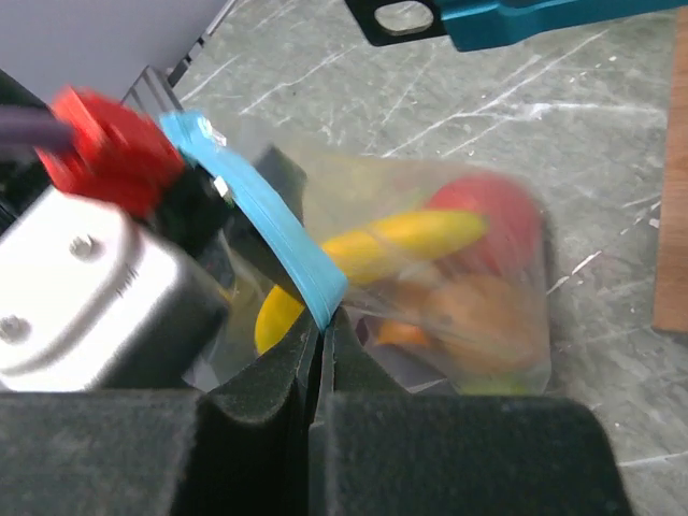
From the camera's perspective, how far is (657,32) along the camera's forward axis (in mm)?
327

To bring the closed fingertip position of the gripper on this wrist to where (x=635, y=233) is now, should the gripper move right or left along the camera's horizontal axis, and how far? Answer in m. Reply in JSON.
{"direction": "right", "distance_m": 0.204}

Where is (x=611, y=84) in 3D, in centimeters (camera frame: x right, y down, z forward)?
(19.5, -12.7, 33.8)

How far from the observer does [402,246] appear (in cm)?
28.6

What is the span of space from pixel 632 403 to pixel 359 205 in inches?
10.15

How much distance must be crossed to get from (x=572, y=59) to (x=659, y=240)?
0.508 ft

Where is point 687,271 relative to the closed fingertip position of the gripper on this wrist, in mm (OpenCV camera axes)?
(218, -10, 137)

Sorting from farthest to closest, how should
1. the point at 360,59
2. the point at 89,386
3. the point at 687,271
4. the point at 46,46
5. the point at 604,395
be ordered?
the point at 46,46
the point at 360,59
the point at 604,395
the point at 687,271
the point at 89,386

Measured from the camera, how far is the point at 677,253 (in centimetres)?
29.0

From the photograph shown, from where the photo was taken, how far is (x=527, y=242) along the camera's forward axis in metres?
0.34

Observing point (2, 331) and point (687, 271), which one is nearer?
point (2, 331)

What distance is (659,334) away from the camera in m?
0.30

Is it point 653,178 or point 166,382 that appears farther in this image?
point 653,178

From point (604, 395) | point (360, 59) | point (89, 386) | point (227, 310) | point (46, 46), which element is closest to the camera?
point (89, 386)

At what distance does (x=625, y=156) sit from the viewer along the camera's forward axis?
325 millimetres

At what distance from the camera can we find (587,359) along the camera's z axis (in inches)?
12.49

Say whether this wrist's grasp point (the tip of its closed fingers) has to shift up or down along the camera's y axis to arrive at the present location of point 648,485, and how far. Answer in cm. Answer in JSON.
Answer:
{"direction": "down", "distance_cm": 12.4}

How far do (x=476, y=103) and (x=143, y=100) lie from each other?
471 millimetres

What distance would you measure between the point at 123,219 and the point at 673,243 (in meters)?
0.32

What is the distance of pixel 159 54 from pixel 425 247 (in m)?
0.54

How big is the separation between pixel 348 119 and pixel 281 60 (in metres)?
0.13

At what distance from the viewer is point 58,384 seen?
8.5 centimetres

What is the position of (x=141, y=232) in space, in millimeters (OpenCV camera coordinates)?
(-42, -5, 97)

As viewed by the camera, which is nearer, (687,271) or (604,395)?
(687,271)

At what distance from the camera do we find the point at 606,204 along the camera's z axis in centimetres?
32.6

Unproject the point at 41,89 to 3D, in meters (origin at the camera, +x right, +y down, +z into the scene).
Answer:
(-0.393, -0.218, 0.597)

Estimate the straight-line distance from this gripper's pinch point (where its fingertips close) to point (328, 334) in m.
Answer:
0.04
